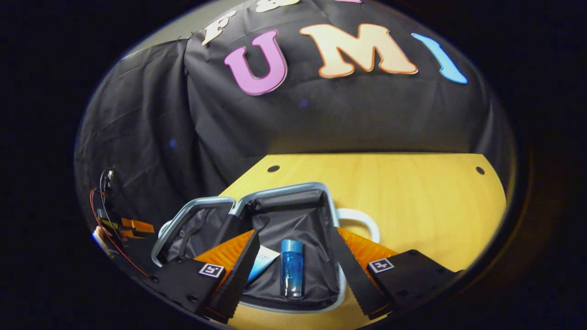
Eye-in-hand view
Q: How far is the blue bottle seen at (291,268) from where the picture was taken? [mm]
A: ~210 mm.
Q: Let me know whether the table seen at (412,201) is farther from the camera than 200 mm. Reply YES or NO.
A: YES.
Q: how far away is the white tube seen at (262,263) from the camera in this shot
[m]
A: ~0.241 m.
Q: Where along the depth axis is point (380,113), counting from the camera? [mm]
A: ~417 mm.
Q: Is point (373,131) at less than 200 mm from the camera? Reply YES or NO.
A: NO.
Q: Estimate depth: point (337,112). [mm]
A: ~482 mm.
